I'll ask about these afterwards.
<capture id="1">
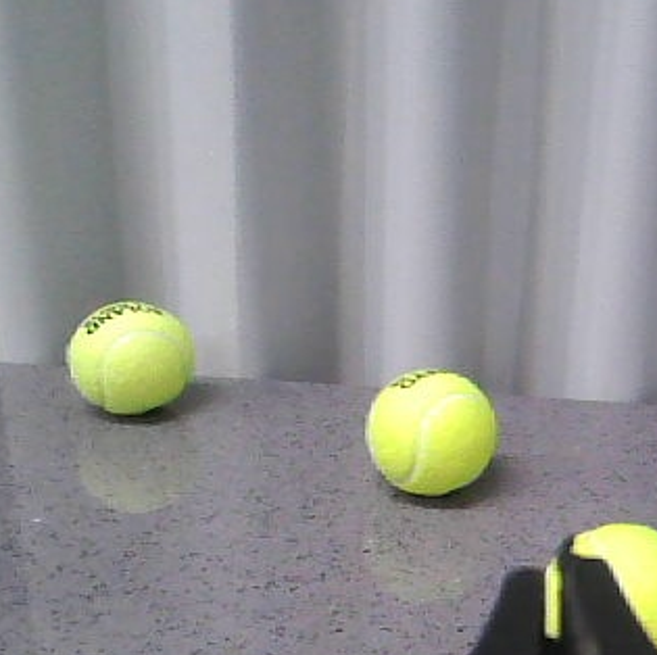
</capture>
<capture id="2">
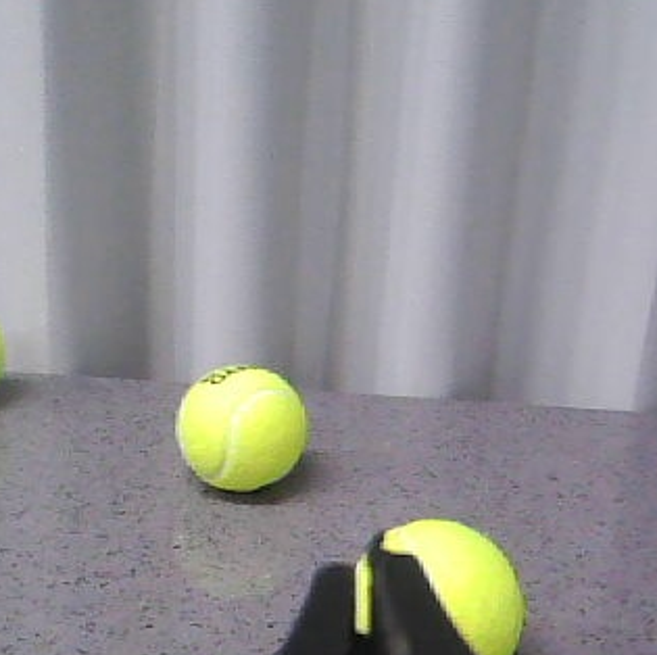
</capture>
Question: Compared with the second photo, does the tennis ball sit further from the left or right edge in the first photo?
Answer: left

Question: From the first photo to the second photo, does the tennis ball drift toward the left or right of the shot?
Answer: left

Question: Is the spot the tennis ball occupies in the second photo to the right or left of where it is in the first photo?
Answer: left

